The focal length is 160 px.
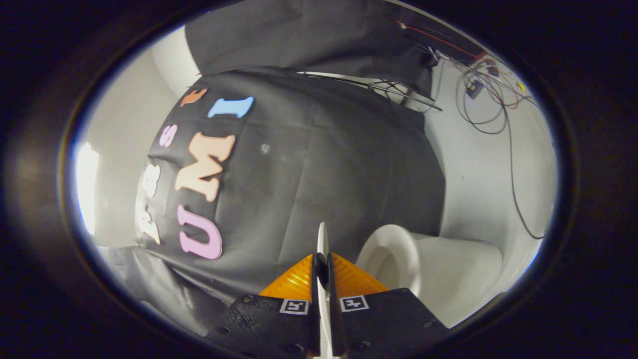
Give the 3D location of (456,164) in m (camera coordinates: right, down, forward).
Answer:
(0.464, -0.074, 0.412)

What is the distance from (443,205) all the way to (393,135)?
1.159ft

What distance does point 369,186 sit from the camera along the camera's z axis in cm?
50.3

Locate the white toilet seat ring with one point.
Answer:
(393, 251)

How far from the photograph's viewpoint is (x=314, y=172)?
511 millimetres

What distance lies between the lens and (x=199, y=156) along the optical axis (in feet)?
1.800

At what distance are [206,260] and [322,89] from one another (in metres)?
1.032

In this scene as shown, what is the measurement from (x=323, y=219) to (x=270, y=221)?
6.95 inches

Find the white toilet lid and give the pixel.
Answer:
(323, 234)

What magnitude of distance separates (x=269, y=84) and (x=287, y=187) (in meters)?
0.583

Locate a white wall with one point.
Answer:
(478,164)

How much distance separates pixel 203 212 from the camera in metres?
0.523

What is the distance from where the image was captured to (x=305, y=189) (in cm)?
50.7

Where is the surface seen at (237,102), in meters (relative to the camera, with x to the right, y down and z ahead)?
(-0.406, -0.432, 0.578)

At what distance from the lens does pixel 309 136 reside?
529 mm

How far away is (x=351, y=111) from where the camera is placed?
0.554m

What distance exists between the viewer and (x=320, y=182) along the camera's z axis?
50.6cm

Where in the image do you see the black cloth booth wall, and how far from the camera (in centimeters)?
(339, 164), 51.1 centimeters
